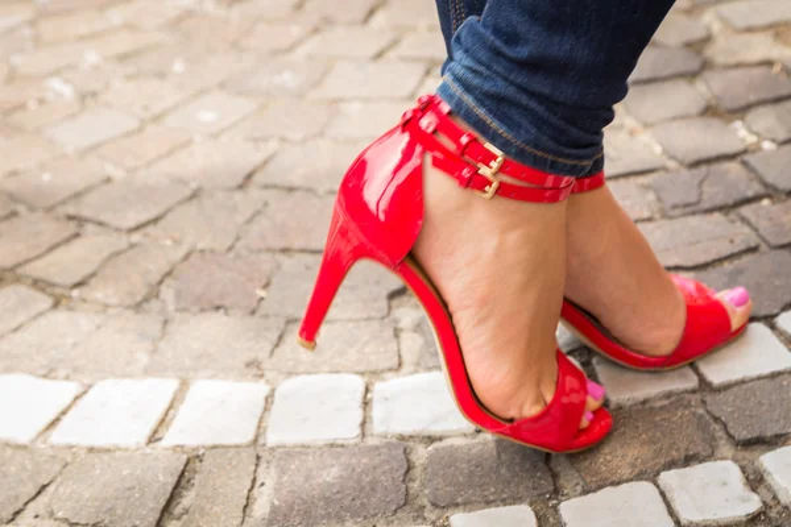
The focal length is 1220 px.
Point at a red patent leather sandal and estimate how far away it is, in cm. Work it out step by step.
Pixel: (392, 241)
Edges: (376, 141), (553, 449)
Span in pixels = sqrt((553 - 376)^2 + (449 - 141)^2) = 355 px
Actual span ≈ 19.6 cm
Depth = focal length * actual span / span in pixels = 1220 * 19.6 / 355 = 67.4 cm
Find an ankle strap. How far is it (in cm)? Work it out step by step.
Pixel: (477, 157)
Edges: (404, 115), (560, 200)
Span in pixels = sqrt((560 - 404)^2 + (200 - 115)^2) = 178 px
Actual span ≈ 9.3 cm
Depth = focal length * actual span / span in pixels = 1220 * 9.3 / 178 = 63.7 cm
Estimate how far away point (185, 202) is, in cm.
99.8
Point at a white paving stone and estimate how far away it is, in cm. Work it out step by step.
Pixel: (116, 414)
Edges: (50, 439), (177, 389)
Span in pixels = sqrt((177 - 50)^2 + (439 - 389)^2) = 136 px
Actual span ≈ 8.5 cm
Depth = focal length * actual span / span in pixels = 1220 * 8.5 / 136 = 76.2 cm
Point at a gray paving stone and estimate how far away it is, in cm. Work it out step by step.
Pixel: (647, 444)
Edges: (576, 471), (709, 420)
Span in pixels = sqrt((709 - 576)^2 + (471 - 420)^2) = 142 px
Actual span ≈ 8.1 cm
Depth = focal length * actual span / span in pixels = 1220 * 8.1 / 142 = 69.6 cm
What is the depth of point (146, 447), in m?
0.734
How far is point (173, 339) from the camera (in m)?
0.831
